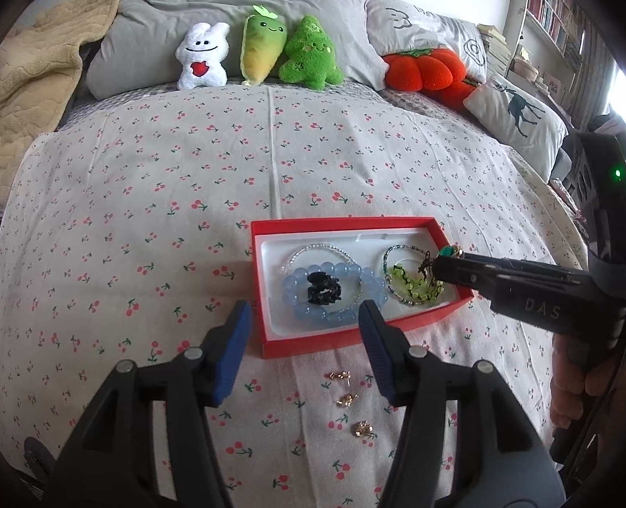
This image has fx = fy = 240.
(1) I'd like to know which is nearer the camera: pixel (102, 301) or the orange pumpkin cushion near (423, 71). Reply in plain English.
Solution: Pixel (102, 301) is closer to the camera.
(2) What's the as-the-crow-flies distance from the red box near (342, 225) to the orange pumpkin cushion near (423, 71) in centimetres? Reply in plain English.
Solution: About 73.4 cm apart.
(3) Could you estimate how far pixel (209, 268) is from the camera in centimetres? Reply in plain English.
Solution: 20.3 cm or so.
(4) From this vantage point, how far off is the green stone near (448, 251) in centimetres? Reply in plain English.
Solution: 16.7 cm or so.
